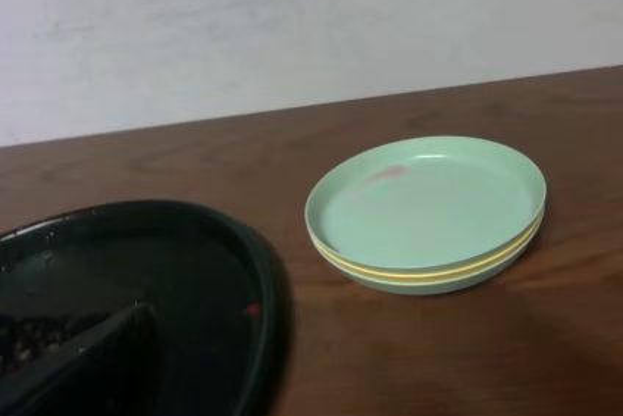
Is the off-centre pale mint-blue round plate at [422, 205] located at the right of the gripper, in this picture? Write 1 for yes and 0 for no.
1

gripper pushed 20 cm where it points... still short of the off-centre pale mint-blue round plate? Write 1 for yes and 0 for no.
1

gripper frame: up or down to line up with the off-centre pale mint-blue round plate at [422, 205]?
down

